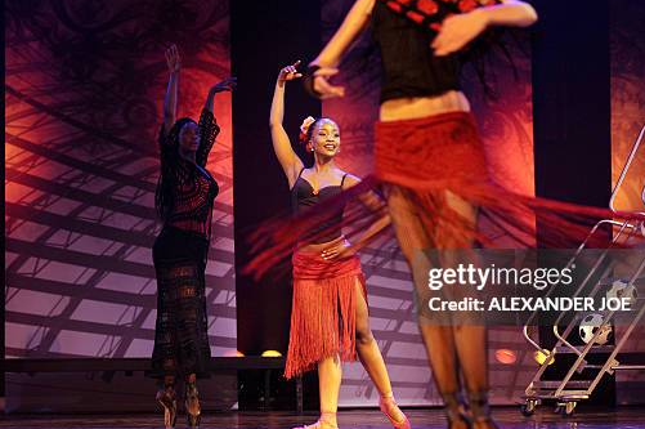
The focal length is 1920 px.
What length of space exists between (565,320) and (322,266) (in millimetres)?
4746

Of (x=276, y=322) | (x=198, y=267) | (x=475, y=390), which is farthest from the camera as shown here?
(x=276, y=322)

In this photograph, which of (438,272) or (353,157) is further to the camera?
(353,157)

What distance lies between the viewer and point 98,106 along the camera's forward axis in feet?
45.7

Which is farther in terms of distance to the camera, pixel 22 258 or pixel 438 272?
pixel 22 258

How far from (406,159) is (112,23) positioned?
9500 millimetres

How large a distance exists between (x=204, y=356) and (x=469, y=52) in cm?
566

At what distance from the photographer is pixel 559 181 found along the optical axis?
44.1 feet

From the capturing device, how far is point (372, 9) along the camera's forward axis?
4.96 metres

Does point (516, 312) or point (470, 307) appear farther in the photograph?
point (516, 312)

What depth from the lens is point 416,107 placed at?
4.82m

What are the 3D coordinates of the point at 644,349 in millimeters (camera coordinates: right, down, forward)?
(2318, 973, 13814)

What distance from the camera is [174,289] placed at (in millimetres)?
10335

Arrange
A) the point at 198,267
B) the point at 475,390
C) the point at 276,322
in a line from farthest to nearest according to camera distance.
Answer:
1. the point at 276,322
2. the point at 198,267
3. the point at 475,390

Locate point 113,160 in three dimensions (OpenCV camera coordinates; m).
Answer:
(-1.51, -0.39, 13.91)

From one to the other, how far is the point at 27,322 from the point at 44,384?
503mm

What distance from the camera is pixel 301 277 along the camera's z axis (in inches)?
360

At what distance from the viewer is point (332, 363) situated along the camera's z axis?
9.06 metres

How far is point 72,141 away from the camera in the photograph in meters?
13.8

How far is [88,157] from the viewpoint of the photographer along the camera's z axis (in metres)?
13.9

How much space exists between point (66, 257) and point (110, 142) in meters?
0.89

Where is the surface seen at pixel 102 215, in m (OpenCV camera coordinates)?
(-1.59, 0.01, 13.85)

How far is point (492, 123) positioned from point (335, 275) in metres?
5.15
